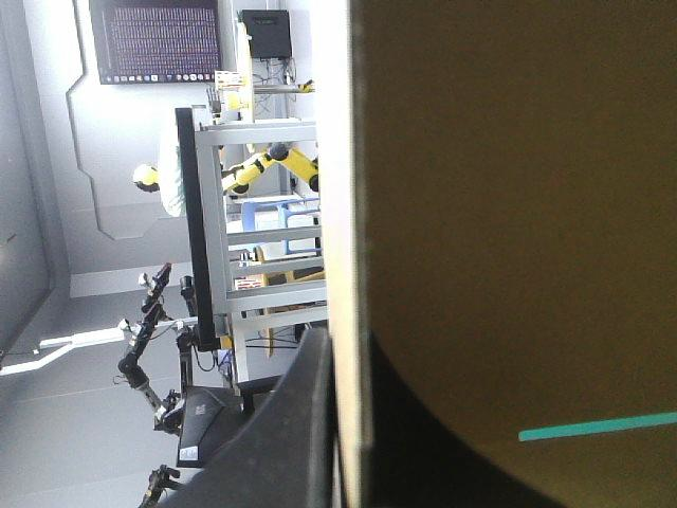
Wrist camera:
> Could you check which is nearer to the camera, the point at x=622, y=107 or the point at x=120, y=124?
the point at x=622, y=107
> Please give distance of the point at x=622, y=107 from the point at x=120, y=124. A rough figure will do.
4.8 m
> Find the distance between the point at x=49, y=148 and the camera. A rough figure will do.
4.3 m
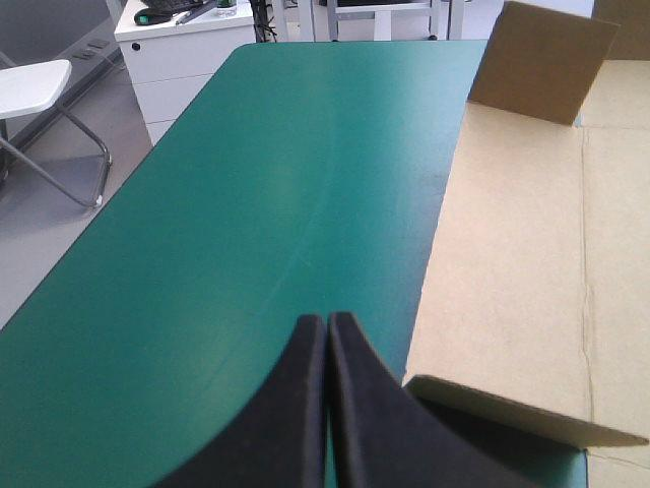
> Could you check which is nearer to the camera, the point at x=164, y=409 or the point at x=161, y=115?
the point at x=164, y=409
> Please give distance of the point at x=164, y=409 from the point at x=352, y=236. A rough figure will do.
0.2 m
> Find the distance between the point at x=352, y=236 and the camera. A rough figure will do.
0.4 m
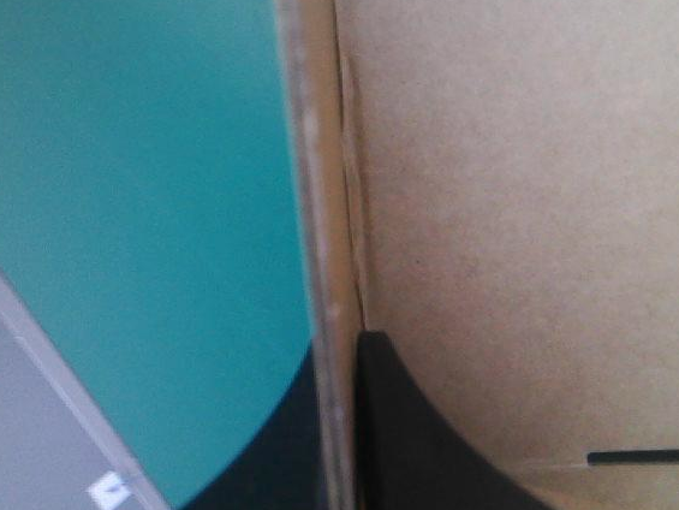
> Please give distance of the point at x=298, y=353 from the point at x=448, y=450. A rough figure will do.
0.2 m
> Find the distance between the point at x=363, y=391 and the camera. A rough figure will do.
0.1 m
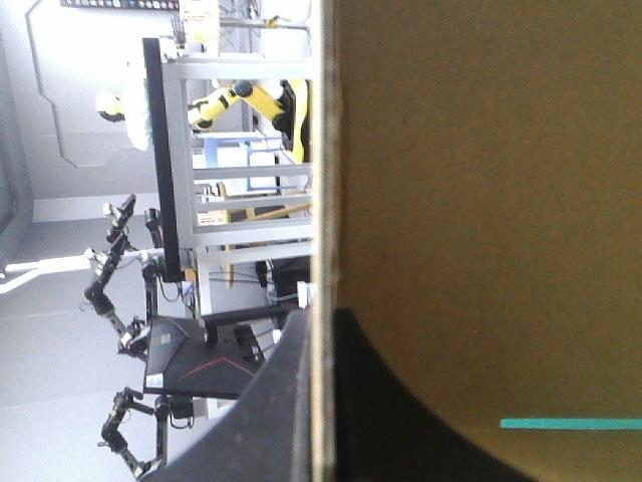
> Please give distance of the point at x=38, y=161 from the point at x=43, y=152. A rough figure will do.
0.1 m
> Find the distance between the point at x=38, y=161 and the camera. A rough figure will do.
4.3 m
